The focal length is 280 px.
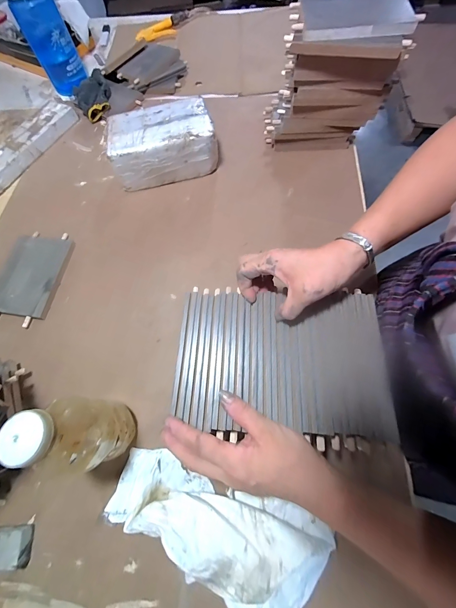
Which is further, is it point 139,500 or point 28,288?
point 28,288

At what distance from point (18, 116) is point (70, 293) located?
599 mm

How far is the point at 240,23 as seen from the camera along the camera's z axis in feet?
2.558

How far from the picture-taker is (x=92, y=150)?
1.996 ft

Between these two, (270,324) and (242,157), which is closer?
(270,324)

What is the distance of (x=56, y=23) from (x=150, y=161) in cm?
51.4

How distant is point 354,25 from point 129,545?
0.759 m

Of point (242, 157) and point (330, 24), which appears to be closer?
point (330, 24)

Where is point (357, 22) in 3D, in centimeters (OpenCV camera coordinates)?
(18.3, -40.5, 35.7)

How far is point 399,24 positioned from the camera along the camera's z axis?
1.197ft

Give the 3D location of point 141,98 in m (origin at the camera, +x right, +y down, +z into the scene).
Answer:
(-0.233, -0.551, 0.656)

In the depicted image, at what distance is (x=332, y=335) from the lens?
0.345m

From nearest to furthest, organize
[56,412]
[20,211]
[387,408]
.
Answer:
[56,412], [387,408], [20,211]

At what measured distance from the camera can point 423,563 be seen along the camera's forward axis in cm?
26.3

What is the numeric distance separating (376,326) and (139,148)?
0.472 meters

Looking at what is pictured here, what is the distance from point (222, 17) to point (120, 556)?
133.7 cm

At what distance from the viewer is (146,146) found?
470 millimetres

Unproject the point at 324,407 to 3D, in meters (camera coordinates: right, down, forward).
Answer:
(0.098, 0.103, 0.325)

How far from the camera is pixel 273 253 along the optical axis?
0.317 m

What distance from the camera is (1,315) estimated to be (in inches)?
18.94

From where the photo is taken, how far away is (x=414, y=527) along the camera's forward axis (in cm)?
28.3

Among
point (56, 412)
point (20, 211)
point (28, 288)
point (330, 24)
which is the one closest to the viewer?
point (56, 412)

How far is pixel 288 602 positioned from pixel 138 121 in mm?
715
